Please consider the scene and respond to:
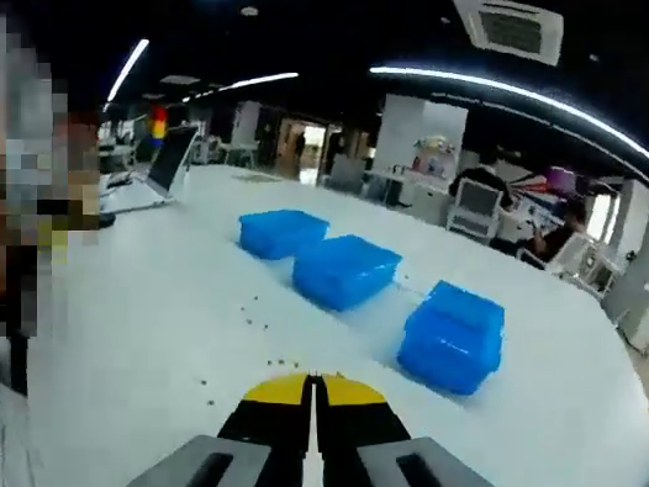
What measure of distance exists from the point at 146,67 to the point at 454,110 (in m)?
5.567

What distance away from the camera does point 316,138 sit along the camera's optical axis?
4725 mm

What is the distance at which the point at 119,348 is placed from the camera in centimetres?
20.9

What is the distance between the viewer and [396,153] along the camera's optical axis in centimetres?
444.4

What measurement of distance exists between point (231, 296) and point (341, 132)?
15.832 ft

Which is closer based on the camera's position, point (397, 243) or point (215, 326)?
point (215, 326)

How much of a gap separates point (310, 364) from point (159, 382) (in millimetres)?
162

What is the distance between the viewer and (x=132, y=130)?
410.7 cm

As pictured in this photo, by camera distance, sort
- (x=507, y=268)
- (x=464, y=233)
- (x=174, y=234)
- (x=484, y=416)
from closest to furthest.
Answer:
(x=484, y=416), (x=174, y=234), (x=507, y=268), (x=464, y=233)

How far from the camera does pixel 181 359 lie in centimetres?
22.8

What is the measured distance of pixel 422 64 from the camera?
2858 mm

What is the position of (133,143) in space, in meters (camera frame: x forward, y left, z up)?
(4.179, 4.009, 2.184)

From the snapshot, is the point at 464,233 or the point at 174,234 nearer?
the point at 174,234

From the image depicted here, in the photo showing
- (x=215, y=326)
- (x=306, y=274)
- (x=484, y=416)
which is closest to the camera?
(x=484, y=416)

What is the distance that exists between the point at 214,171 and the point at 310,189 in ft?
2.129

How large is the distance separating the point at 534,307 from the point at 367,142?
4591mm

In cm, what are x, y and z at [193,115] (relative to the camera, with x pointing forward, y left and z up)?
(472.9, 284.1, 285.9)

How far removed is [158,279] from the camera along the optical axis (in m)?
0.353

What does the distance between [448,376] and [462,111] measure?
13.965 ft

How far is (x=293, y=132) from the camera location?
4.768 metres

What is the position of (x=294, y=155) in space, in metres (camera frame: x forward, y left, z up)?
(4.894, 0.577, 1.715)

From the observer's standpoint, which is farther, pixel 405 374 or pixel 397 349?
pixel 397 349

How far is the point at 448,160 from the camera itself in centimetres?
345.1
